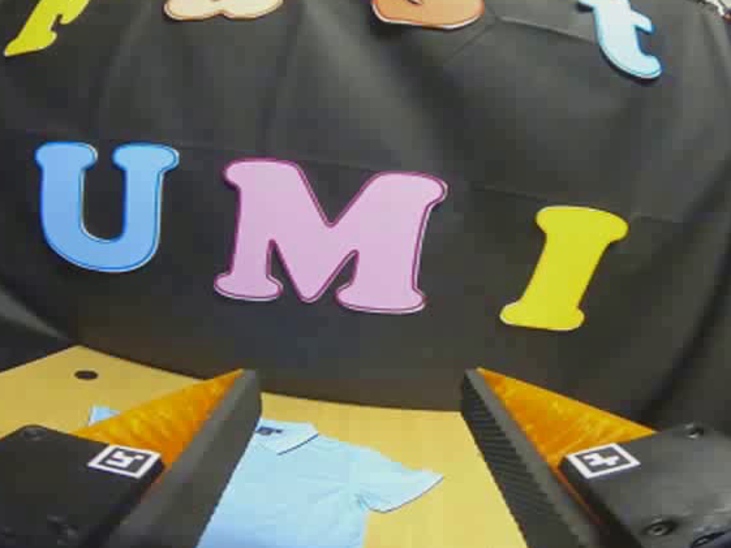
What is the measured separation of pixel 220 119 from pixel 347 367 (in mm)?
548

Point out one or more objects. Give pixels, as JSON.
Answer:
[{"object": "flat light-blue polo shirt", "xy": [295, 514]}]

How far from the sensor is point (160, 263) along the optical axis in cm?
64.3

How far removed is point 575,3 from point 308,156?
586 mm

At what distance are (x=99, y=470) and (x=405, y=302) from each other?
621mm

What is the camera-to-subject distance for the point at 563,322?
0.680m

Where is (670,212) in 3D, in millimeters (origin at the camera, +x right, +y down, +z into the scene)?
(599, -113, 579)

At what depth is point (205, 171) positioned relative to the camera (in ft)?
1.891

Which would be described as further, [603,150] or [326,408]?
[326,408]

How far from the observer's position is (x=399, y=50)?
50.7 centimetres

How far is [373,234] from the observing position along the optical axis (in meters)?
0.617

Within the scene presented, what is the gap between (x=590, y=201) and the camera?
58.2 centimetres

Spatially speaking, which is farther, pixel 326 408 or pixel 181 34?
pixel 326 408

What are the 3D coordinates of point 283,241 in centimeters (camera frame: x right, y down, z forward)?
(-13.1, -5.8, 62.2)

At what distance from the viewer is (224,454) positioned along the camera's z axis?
0.334 feet

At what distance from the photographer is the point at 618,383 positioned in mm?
749

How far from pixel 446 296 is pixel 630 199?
0.397m
